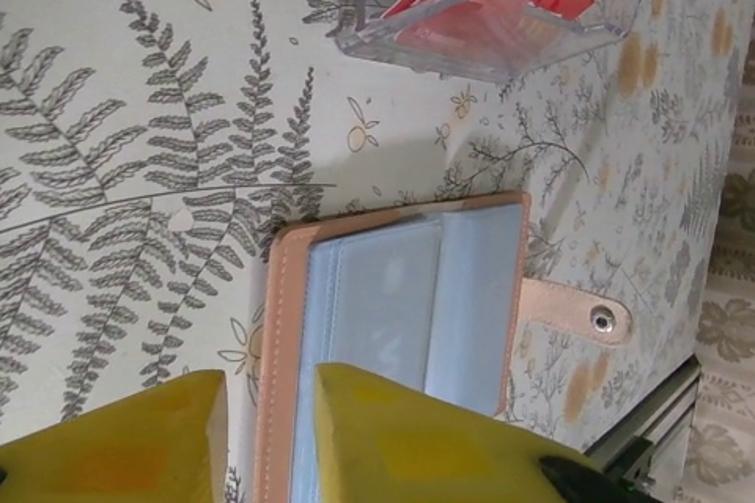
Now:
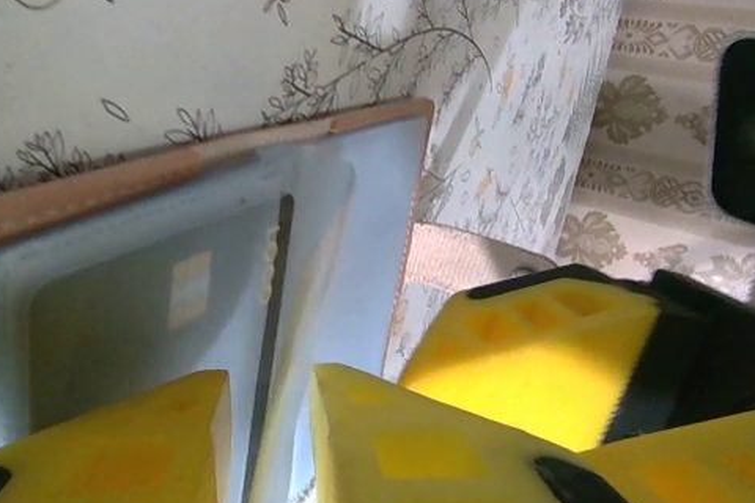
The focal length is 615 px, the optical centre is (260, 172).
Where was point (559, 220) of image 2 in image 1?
[693, 304]
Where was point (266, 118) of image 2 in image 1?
[436, 197]
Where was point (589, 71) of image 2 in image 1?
[702, 165]
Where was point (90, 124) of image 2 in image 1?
[368, 196]
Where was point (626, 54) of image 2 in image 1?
[752, 148]
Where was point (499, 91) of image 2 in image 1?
[596, 183]
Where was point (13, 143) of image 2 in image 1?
[345, 202]
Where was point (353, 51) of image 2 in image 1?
[481, 160]
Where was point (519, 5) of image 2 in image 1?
[607, 120]
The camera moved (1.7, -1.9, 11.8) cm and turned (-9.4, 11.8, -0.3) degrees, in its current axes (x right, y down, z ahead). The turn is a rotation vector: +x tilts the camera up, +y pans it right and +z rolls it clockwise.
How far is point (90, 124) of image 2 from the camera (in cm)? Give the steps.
Same point in image 1: (368, 196)
Lens distortion: small
Corrected for the turn = (368, 196) rotated by (9.4, -11.8, 0.3) degrees = (240, 95)
Parallax in x = 240 − 90 = 150 px
Pixels from centre = 240 − 260 = -20 px
Depth = (focal length × move right − pixels from centre × move ahead) ÷ parallax = (615 × 1.7 − (-20) × 11.8) ÷ 150 = (1045.5 − (-236)) ÷ 150 = 1281.5 ÷ 150 = 8.5 cm
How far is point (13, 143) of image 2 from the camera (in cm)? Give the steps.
Same point in image 1: (345, 202)
Lens distortion: small
Corrected for the turn = (345, 202) rotated by (9.4, -11.8, 0.3) degrees = (218, 101)
Parallax in x = 218 − 13 = 205 px
Pixels from centre = 218 − 260 = -42 px
Depth = (focal length × move right − pixels from centre × move ahead) ÷ parallax = (615 × 1.7 − (-42) × 11.8) ÷ 205 = (1045.5 − (-495.6)) ÷ 205 = 1541.1 ÷ 205 = 7.5 cm
